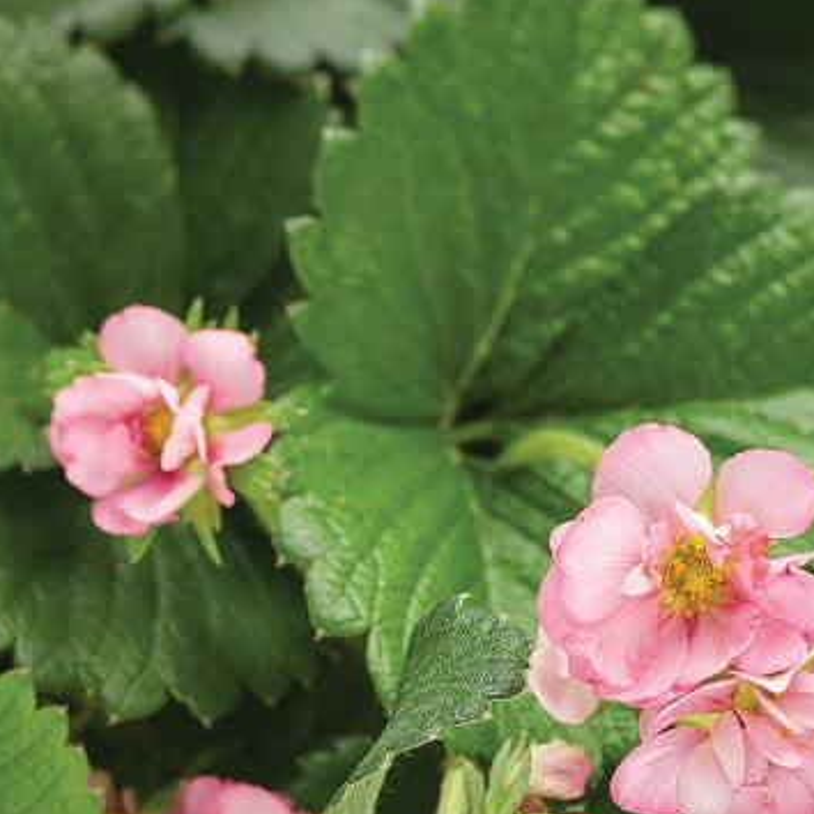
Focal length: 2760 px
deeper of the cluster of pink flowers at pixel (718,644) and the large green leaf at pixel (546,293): The large green leaf.
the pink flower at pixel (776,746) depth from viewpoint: 30.7 cm.
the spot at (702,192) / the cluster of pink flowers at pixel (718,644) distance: 12.2 cm.
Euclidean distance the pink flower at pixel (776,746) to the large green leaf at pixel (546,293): 13.0 cm.
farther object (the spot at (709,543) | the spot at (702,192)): The spot at (702,192).
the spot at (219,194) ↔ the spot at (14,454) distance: 6.7 cm.
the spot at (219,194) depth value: 44.0 cm.
